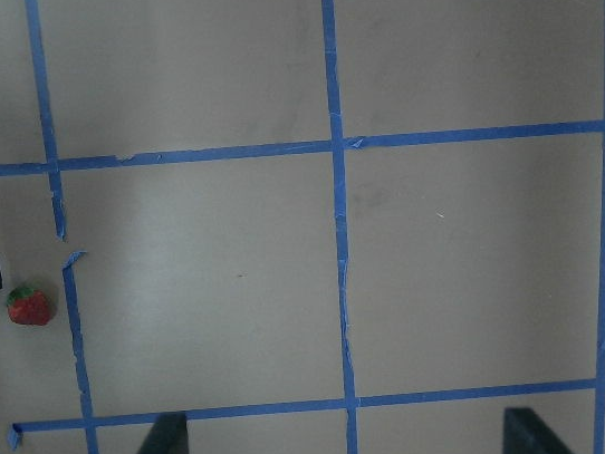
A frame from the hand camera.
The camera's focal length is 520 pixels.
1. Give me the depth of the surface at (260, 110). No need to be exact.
44 centimetres
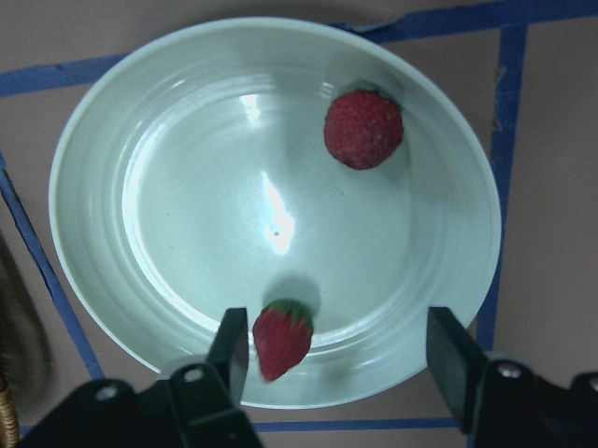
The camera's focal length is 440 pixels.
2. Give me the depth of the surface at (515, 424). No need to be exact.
8 centimetres
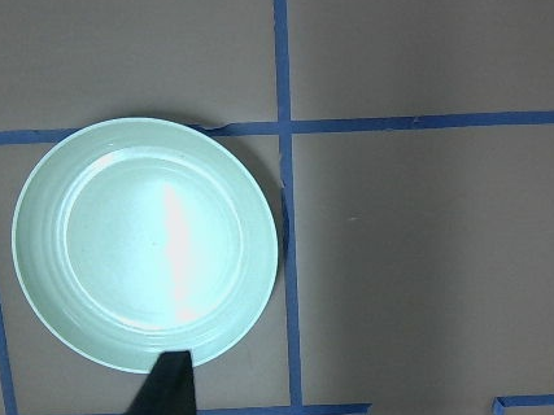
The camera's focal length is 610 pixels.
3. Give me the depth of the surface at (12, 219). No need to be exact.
49 centimetres
